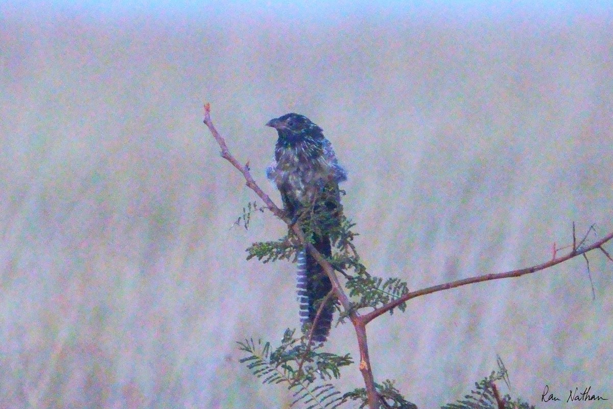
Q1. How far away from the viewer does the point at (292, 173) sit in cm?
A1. 152cm.

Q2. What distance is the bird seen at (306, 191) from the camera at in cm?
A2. 151cm.

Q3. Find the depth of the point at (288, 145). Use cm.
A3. 154cm.

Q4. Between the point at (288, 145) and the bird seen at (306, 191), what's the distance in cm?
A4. 9cm.

